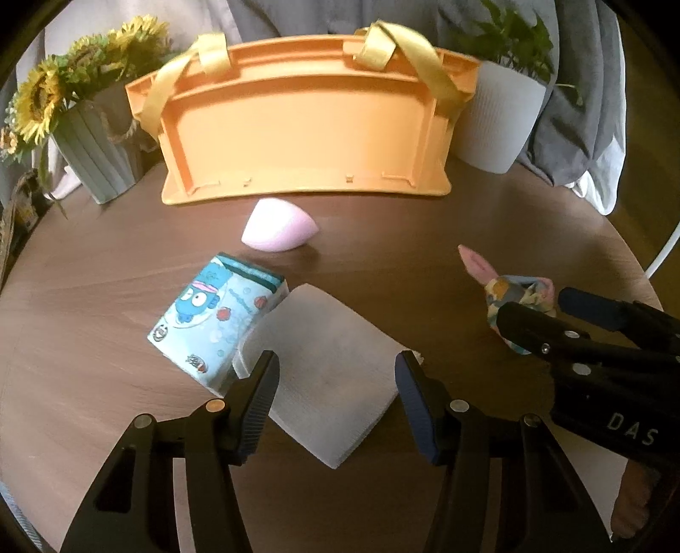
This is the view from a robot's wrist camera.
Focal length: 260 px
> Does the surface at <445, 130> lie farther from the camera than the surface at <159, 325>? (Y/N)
Y
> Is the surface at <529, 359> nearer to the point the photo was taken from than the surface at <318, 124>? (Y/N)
Y
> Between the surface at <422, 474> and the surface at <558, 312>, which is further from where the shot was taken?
surface at <558, 312>
